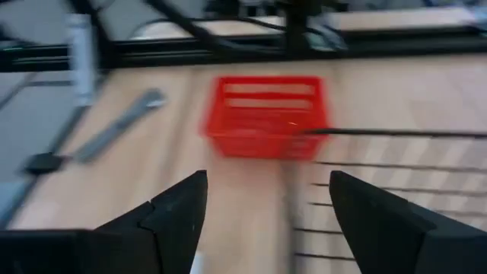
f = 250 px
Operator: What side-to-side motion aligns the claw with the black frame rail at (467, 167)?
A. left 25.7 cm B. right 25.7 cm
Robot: B.
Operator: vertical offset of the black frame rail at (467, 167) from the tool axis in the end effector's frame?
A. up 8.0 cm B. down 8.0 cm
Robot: B.
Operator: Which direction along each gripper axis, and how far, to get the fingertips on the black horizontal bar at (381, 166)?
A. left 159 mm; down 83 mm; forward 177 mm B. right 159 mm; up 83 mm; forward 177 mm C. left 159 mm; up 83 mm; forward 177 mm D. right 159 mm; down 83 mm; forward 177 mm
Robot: D.
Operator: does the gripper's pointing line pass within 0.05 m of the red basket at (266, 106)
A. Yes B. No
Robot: A.
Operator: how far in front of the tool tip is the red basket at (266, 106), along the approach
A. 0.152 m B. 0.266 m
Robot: B.
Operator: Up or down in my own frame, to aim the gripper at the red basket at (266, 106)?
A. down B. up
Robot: A.
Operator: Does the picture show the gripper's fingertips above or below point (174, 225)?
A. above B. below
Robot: A.
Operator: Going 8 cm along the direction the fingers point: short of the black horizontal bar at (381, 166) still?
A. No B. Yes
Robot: B.
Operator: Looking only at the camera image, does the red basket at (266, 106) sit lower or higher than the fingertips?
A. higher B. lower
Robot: A.
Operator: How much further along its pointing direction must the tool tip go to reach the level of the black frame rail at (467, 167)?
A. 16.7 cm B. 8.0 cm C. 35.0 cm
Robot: A.
